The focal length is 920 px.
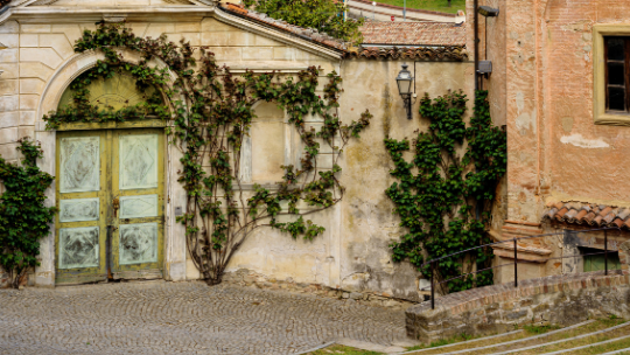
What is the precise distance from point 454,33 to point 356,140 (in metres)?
20.2

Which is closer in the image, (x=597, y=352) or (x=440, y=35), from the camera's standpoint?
(x=597, y=352)

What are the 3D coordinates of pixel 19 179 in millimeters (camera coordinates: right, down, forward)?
(-4339, 26, 13576)

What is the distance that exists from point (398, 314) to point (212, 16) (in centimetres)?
547

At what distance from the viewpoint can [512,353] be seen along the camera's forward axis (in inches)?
373

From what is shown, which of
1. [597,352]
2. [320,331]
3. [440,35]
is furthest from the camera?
[440,35]

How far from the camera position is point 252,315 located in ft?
44.1

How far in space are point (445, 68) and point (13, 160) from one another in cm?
668

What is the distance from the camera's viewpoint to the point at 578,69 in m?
13.1

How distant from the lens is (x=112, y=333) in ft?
39.5

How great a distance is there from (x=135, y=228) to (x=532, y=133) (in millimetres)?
6349

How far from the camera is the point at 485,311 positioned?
1108cm

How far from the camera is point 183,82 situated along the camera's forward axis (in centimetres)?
1457

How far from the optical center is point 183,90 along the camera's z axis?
575 inches

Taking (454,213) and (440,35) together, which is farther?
(440,35)

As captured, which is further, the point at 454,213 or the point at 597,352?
the point at 454,213

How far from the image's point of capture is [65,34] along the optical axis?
45.6ft

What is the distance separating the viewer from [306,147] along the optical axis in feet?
48.7

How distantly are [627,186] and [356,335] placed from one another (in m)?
4.32

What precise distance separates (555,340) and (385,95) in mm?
5701

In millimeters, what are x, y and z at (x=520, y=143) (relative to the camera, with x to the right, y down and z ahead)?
(3004, -502, 13376)

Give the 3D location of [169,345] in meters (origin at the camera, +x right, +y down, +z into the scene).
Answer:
(-1.84, 2.12, 11.68)

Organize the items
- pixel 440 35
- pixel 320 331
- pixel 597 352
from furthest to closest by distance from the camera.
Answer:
1. pixel 440 35
2. pixel 320 331
3. pixel 597 352
